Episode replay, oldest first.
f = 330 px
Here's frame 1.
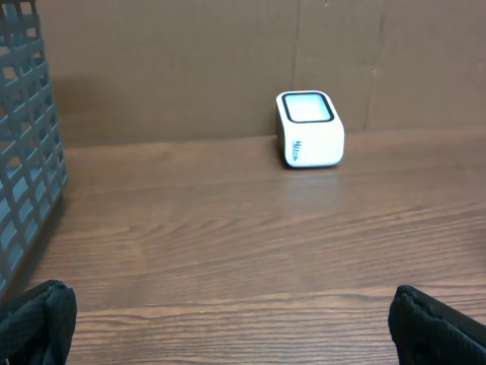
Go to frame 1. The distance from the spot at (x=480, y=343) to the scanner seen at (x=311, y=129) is 17.4 inches.
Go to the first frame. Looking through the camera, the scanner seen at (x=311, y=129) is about 19.2 inches away.
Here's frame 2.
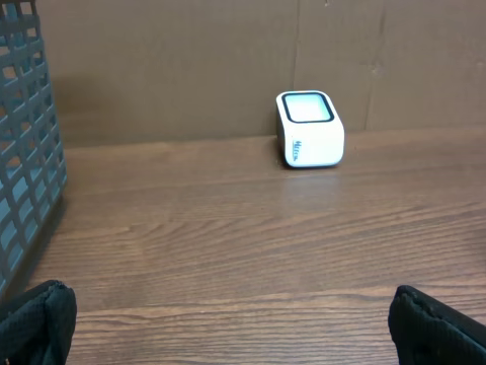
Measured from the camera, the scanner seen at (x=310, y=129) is 19.2 inches away.
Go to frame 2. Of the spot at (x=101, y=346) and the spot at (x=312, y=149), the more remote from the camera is the spot at (x=312, y=149).
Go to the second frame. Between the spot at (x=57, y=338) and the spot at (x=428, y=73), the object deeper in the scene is the spot at (x=428, y=73).
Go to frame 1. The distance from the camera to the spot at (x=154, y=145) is 23.6 inches.
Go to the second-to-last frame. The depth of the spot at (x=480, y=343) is 2.5 inches.
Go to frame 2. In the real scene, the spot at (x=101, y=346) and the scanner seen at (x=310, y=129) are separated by 14.9 inches, point to point.
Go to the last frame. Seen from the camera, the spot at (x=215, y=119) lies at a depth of 24.0 inches.
